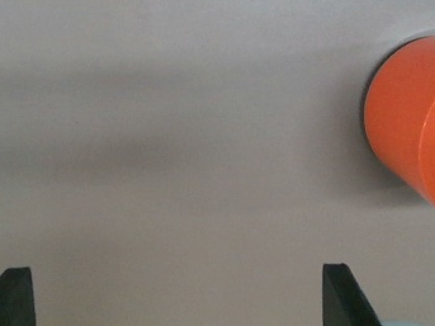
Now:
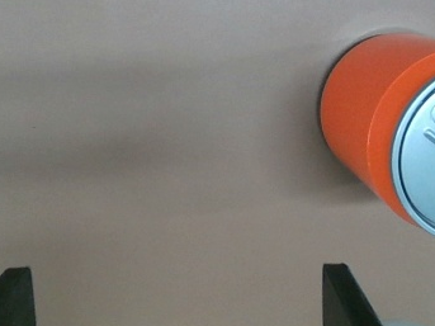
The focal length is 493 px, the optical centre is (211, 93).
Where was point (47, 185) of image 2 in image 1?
[88, 180]
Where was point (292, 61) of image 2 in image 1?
[336, 62]
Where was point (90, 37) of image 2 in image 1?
[135, 34]
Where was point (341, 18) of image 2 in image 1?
[388, 19]
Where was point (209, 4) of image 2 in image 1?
[255, 3]
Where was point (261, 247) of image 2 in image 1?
[300, 249]
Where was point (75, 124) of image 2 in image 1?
[117, 120]
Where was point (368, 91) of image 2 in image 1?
[419, 93]
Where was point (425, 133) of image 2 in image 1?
out of view
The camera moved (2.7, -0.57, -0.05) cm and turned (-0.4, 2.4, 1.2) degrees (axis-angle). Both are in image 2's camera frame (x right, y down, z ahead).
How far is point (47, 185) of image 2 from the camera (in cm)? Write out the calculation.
Same point in image 1: (88, 180)
Lens distortion: small
Corrected for the turn = (88, 180) rotated by (0.4, -2.4, -1.2) degrees = (68, 180)
Disparity in x = 68 - 47 = 21 px
Pixels from centre = 68 - 211 = -143 px
Depth = (focal length · move right - pixels from centre · move ahead) / disparity = (493 · 2.7 - (-143) · (-0.05)) / 21 = (1331.1 - 7.15) / 21 = 1323.95 / 21 = 63.0 cm
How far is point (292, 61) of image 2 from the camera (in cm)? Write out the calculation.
Same point in image 1: (336, 62)
Lens distortion: small
Corrected for the turn = (336, 62) rotated by (0.4, -2.4, -1.2) degrees = (314, 56)
Disparity in x = 314 - 292 = 22 px
Pixels from centre = 314 - 211 = 103 px
Depth = (focal length · move right - pixels from centre · move ahead) / disparity = (493 · 2.7 - 103 · (-0.05)) / 22 = (1331.1 - (-5.15)) / 22 = 1336.25 / 22 = 60.7 cm
